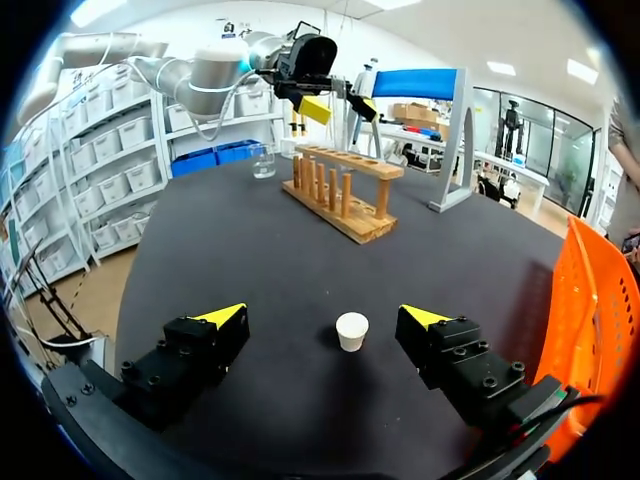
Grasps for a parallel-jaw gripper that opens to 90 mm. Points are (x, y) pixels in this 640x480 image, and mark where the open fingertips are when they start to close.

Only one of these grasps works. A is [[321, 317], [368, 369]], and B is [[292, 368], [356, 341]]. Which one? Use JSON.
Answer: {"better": "A", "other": "finger_hits_object"}

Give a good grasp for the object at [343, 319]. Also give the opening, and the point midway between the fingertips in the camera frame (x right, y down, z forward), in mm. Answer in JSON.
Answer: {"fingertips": [[320, 334], [380, 340]], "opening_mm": 43, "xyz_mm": [18, 74, 136]}

